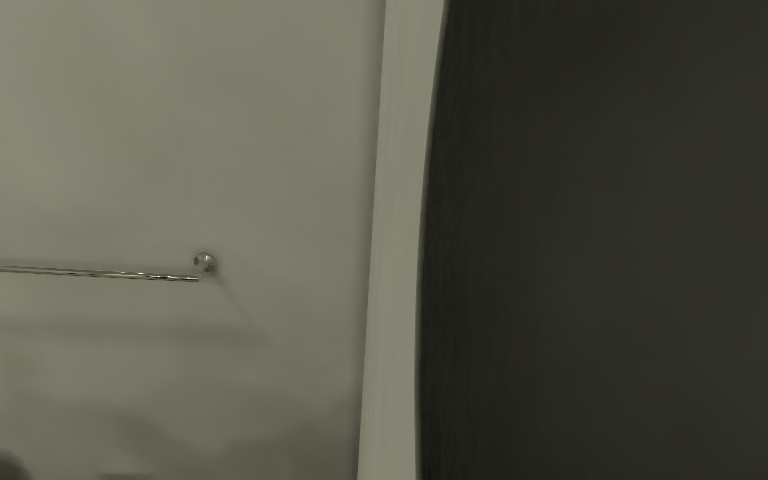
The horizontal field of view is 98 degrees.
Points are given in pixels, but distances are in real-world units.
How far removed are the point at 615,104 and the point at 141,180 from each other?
77.7 cm

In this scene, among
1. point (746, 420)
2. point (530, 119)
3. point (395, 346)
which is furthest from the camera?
point (530, 119)

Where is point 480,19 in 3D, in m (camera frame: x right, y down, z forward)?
(0.102, -0.233, 0.352)

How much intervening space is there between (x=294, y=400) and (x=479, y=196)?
2.806ft

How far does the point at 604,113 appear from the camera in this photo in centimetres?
15.1

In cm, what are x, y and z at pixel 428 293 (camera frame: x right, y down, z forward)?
(7.5, 9.0, 55.9)

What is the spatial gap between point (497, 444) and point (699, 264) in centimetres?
20.3

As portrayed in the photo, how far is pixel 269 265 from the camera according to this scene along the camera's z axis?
74.5 centimetres

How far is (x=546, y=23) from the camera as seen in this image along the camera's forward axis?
0.688 ft

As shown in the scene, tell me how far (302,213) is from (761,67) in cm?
66.1

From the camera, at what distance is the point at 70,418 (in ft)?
3.12

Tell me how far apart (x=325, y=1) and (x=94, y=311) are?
2.799 feet

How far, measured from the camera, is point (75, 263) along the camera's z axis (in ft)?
2.42

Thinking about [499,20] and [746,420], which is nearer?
[746,420]

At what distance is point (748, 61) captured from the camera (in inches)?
3.68

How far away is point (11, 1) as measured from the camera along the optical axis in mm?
532

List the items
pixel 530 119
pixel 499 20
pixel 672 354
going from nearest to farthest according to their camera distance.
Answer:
pixel 672 354 < pixel 530 119 < pixel 499 20

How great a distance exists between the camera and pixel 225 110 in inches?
23.83

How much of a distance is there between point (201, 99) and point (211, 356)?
622 mm

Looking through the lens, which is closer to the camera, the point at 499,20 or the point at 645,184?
the point at 645,184

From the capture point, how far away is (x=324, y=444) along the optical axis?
101.6 centimetres

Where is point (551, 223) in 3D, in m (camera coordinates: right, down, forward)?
(0.096, -0.009, 0.190)

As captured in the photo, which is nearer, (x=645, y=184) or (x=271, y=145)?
(x=645, y=184)
